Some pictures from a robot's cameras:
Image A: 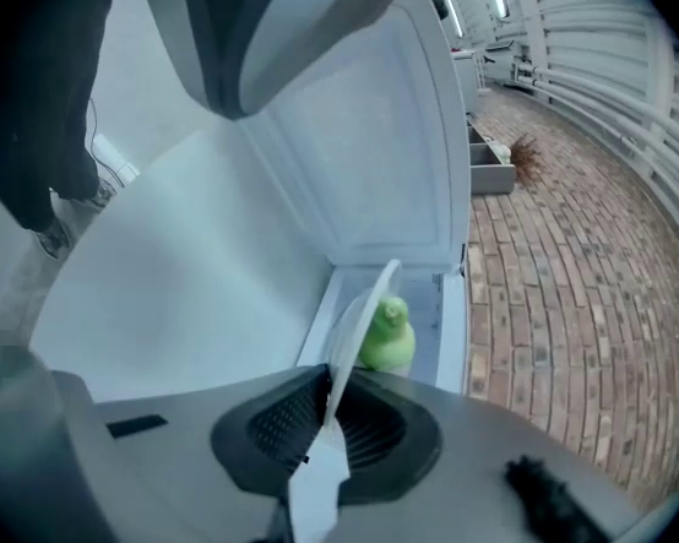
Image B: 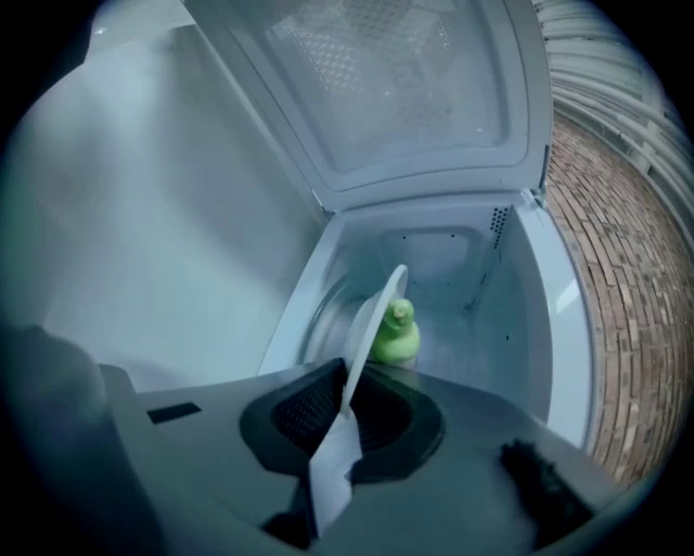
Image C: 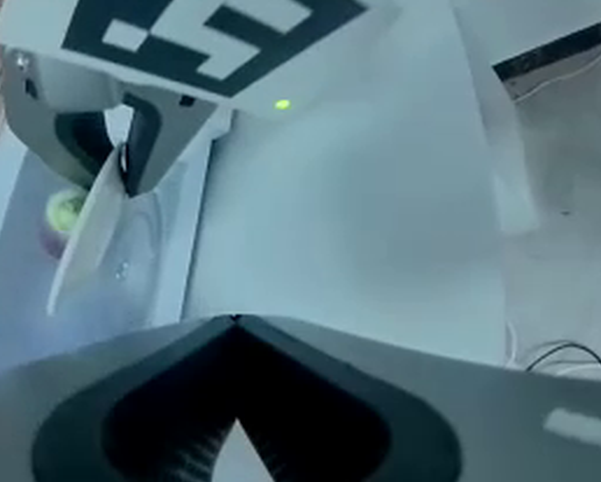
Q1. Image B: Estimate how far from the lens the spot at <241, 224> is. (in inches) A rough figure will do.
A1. 5 in

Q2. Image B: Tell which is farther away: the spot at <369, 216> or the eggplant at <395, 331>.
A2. The spot at <369, 216>

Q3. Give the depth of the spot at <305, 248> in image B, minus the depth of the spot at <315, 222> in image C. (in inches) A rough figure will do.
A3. -4 in

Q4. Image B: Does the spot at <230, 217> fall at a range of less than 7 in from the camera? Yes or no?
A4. Yes

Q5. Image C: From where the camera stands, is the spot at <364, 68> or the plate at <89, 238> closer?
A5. The plate at <89, 238>

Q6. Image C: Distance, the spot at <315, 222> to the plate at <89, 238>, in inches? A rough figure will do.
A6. 7 in

